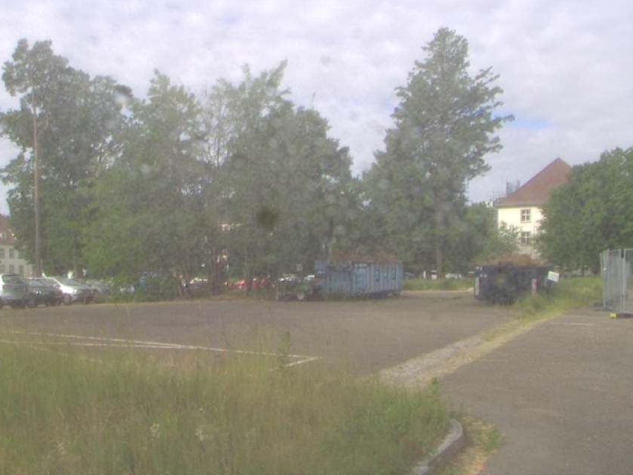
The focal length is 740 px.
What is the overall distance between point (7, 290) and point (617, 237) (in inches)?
2542

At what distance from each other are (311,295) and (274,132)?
702 centimetres

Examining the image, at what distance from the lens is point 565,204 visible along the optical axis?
245ft

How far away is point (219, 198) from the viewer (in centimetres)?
3187

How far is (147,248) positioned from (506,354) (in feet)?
70.4

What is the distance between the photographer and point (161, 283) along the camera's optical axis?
32.6 m

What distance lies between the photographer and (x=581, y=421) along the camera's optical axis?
781cm

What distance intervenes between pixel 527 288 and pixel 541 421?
2373cm

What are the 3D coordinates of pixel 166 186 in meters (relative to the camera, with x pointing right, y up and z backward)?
(-7.12, 2.37, -34.36)

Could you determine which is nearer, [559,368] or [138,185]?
[559,368]

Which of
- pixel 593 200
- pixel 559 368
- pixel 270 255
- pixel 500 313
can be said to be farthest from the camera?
pixel 593 200

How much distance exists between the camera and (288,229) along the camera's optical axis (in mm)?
35336

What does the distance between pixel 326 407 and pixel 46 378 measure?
2.39 metres

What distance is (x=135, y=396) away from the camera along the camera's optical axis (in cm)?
500

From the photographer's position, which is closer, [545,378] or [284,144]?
[545,378]

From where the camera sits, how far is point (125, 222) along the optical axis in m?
33.1

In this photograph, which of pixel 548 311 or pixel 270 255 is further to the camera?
pixel 270 255

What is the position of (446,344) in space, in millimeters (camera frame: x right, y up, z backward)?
(2706, -2192, -16080)

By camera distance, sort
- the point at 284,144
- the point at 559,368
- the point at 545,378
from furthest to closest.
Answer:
the point at 284,144, the point at 559,368, the point at 545,378

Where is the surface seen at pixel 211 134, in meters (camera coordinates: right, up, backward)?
(-5.28, 4.93, -36.64)

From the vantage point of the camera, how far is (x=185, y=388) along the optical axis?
20.9ft

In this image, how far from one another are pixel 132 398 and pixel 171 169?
31712 mm

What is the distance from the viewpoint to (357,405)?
22.5ft
